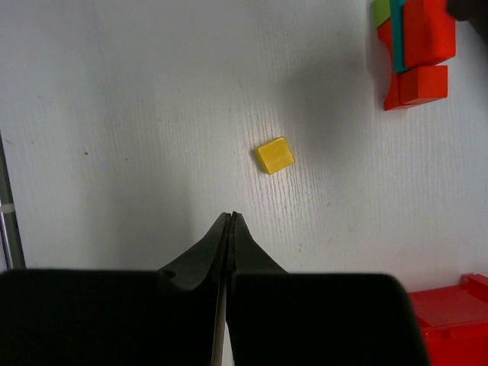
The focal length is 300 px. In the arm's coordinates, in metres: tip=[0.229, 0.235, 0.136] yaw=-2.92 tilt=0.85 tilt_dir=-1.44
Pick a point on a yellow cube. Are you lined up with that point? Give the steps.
Yellow cube: pixel (275, 155)
Where the gripper would land if lowered straight down: (223, 199)
Offset right in the picture ≈ 0.043 m
Offset up in the picture ≈ 0.039 m
Picture right, in the arm's axes = (cos(yaw), sin(yaw)) = (cos(-2.92), sin(-2.92)) = (-0.976, -0.220)
Picture up, in the arm's axes = (-sin(yaw), cos(yaw)) = (0.220, -0.976)
Move = offset right × picture right + offset up × picture up = 0.043 × (-0.976, -0.220) + 0.039 × (0.220, -0.976) = (-0.033, -0.048) m
New position = tip + move = (0.229, 0.235) + (-0.033, -0.048) = (0.196, 0.187) m
Distance to move = √((-0.033)² + (-0.048)²) = 0.058 m
Lined up (within 0.02 m)? 0.058 ≥ 0.02, so no
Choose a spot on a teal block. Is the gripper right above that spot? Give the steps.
Teal block: pixel (395, 26)
Where the gripper would land if lowered straight down: (223, 199)
Offset right in the picture ≈ 0.139 m
Offset up in the picture ≈ 0.146 m
Picture right, in the arm's axes = (cos(yaw), sin(yaw)) = (cos(-2.92), sin(-2.92)) = (-0.976, -0.220)
Picture up, in the arm's axes = (-sin(yaw), cos(yaw)) = (0.220, -0.976)
Move = offset right × picture right + offset up × picture up = 0.139 × (-0.976, -0.220) + 0.146 × (0.220, -0.976) = (-0.104, -0.173) m
New position = tip + move = (0.229, 0.235) + (-0.104, -0.173) = (0.125, 0.062) m
Distance to move = √((-0.104)² + (-0.173)²) = 0.202 m
Lined up (within 0.02 m)? 0.202 ≥ 0.02, so no
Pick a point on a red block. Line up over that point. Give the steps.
Red block: pixel (429, 28)
Where the gripper would land if lowered straight down: (223, 199)
Offset right in the picture ≈ 0.147 m
Offset up in the picture ≈ 0.131 m
Picture right, in the arm's axes = (cos(yaw), sin(yaw)) = (cos(-2.92), sin(-2.92)) = (-0.976, -0.220)
Picture up, in the arm's axes = (-sin(yaw), cos(yaw)) = (0.220, -0.976)
Move = offset right × picture right + offset up × picture up = 0.147 × (-0.976, -0.220) + 0.131 × (0.220, -0.976) = (-0.115, -0.160) m
New position = tip + move = (0.229, 0.235) + (-0.115, -0.160) = (0.114, 0.075) m
Distance to move = √((-0.115)² + (-0.160)²) = 0.197 m
Lined up already (within 0.02 m)? 0.197 ≥ 0.02, so no
